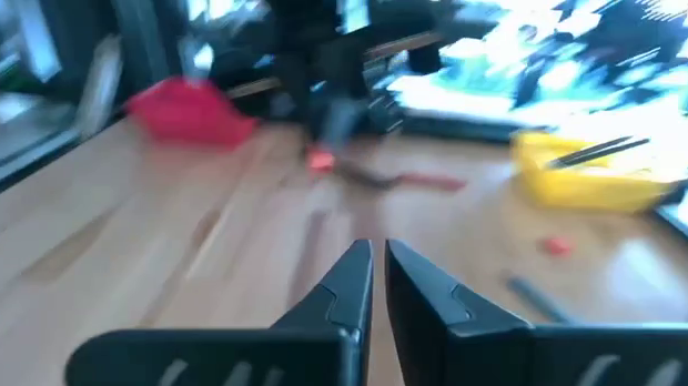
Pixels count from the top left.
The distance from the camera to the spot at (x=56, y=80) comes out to 59.1 cm.
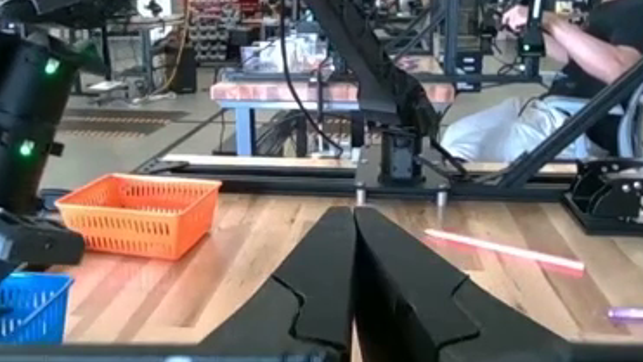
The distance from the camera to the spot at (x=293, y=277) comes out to 7.5 cm.
